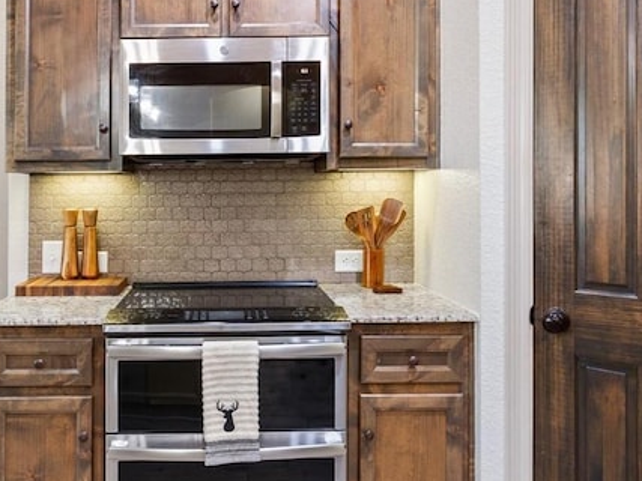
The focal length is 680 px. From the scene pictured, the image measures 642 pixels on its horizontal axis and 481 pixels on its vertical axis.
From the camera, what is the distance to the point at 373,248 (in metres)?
2.61

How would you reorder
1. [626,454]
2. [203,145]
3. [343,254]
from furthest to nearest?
[343,254] → [203,145] → [626,454]

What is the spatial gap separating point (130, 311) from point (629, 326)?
1441mm

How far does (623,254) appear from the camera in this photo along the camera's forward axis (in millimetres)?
1836

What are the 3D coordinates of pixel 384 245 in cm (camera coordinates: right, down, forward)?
(25, 2, 272)

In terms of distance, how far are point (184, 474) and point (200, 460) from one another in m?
0.07

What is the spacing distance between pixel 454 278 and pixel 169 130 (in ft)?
3.59

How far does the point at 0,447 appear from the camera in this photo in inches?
77.6

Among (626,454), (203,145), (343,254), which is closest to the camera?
(626,454)

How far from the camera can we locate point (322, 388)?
204 cm

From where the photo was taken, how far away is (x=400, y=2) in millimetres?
2391

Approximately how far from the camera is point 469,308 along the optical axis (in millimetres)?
2158

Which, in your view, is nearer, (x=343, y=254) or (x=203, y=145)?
(x=203, y=145)

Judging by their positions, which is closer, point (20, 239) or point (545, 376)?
point (545, 376)

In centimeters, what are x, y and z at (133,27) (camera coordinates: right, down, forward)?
(-65, -74, 233)

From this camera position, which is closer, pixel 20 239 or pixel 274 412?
pixel 274 412

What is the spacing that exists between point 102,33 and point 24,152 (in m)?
0.49

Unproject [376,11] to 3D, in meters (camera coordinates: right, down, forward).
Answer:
(0.19, -0.80, 2.38)

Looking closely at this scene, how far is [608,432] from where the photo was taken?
6.14 feet

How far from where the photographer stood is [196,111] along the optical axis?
231 cm

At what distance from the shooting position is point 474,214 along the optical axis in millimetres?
2130

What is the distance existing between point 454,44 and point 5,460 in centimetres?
193

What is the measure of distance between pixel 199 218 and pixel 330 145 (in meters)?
0.67
